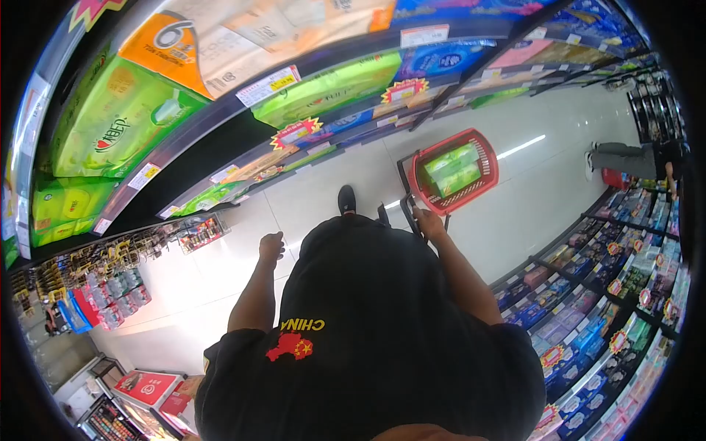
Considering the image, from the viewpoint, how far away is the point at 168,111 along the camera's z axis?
215mm

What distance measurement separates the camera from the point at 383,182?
1.38 m

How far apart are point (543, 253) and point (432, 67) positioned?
1.77 metres

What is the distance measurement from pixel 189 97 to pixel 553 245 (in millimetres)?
2324

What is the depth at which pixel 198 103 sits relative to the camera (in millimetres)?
244

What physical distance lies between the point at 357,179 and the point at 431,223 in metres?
0.80

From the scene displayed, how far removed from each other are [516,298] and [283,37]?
1.71 m

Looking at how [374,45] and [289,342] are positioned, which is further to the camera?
[374,45]

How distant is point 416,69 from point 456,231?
129.8 cm

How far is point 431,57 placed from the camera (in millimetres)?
416

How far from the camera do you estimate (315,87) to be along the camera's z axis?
1.209 feet

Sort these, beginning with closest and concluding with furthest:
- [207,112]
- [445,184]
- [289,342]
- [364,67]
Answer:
[289,342] < [207,112] < [364,67] < [445,184]

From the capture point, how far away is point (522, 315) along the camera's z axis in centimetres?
98.6

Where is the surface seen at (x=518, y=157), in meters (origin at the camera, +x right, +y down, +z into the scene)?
(1.305, -0.470, 1.376)

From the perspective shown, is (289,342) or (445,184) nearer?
(289,342)

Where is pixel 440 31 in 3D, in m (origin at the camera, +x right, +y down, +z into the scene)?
(0.152, -0.315, 0.264)

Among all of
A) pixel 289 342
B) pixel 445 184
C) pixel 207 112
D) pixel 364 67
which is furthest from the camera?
pixel 445 184

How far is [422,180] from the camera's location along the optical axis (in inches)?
45.40

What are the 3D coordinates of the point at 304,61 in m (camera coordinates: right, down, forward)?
(-0.067, -0.225, 0.266)

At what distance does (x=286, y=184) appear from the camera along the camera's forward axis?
1.29 m

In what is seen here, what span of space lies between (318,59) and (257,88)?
10.0 cm

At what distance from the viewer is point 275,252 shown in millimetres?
583
